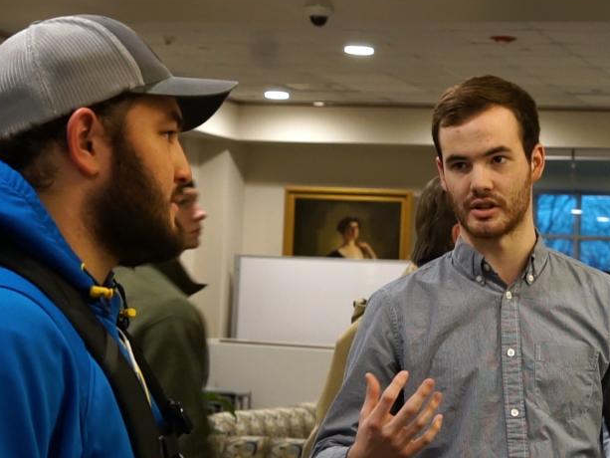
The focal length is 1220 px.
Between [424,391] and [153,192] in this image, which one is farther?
[424,391]

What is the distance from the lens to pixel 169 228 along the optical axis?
1298mm

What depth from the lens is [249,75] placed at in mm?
10991

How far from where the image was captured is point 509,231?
1.99m

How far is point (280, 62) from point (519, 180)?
8.18m

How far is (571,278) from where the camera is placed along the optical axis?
2.00m

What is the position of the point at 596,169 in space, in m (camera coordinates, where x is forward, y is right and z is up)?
(12.30, 2.96, 0.60)

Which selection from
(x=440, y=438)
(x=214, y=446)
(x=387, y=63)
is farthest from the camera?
(x=387, y=63)

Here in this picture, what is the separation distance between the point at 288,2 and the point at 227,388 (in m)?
5.20

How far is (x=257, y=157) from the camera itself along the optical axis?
1412 centimetres

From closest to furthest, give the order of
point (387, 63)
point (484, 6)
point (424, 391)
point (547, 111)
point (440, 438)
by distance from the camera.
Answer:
point (424, 391) → point (440, 438) → point (484, 6) → point (387, 63) → point (547, 111)

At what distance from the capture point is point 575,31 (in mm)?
7998

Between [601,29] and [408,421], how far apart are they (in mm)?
6700

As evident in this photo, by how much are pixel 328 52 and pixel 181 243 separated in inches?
320

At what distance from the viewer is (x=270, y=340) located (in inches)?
503

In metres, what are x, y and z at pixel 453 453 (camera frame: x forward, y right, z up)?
(1.88, 0.23, -0.35)

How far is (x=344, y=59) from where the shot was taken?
969 centimetres

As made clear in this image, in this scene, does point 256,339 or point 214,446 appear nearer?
point 214,446

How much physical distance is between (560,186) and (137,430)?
38.0 feet

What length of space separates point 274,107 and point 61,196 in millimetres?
12031

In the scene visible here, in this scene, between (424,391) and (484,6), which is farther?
(484,6)

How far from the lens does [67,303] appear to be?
1149mm

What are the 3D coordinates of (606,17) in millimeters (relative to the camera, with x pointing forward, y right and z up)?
(6183, 1541, 1082)
